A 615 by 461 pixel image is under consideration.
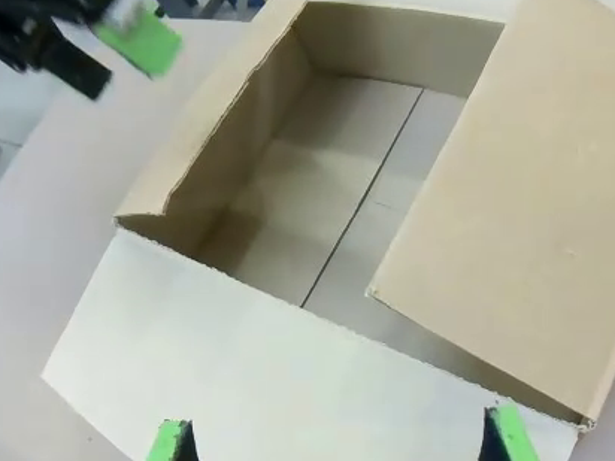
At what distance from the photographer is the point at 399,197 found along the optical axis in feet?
1.351

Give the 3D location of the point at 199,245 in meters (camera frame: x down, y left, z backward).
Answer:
(0.012, 0.092, -0.455)

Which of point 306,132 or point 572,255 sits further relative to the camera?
point 306,132

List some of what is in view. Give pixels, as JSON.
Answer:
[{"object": "box", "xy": [344, 187]}]

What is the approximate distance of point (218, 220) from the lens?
46.3cm

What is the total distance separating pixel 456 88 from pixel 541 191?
0.227 m

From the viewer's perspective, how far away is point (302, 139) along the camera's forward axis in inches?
18.40

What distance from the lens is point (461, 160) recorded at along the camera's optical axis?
0.731 ft

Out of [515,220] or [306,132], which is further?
[306,132]

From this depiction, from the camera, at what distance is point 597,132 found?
0.225m

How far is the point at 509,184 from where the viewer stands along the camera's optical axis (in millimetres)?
218

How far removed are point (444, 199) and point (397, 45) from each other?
0.761ft

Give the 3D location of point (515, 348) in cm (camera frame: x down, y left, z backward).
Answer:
(4.4, -8.0, -19.5)

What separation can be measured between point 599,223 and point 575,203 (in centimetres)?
1.3

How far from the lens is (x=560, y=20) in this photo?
0.247m

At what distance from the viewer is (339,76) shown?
482 millimetres

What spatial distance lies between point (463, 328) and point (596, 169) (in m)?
0.097
